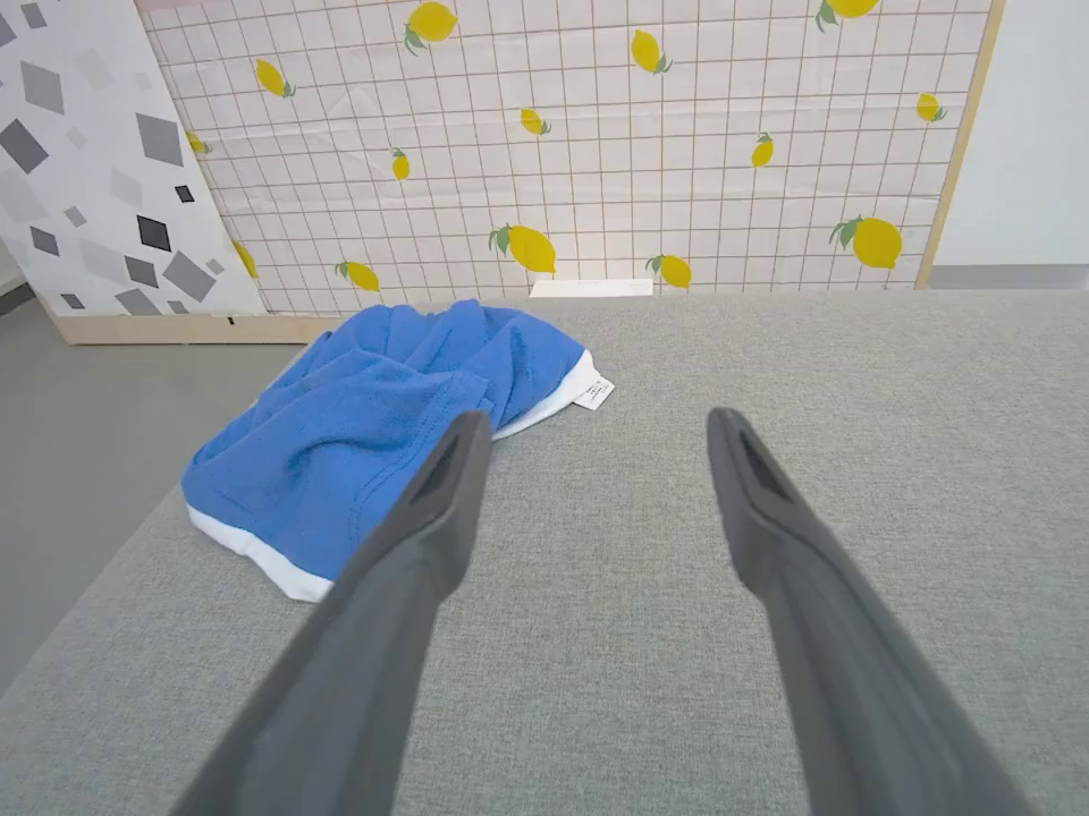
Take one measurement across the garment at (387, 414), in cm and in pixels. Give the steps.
True size ≈ 21.1 cm
Edges: (222, 544), (519, 312)
Size in the image = √((519 − 222)² + (544 − 312)²) = 377 px
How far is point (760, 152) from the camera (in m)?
0.837
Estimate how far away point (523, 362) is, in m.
0.328
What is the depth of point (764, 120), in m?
0.812
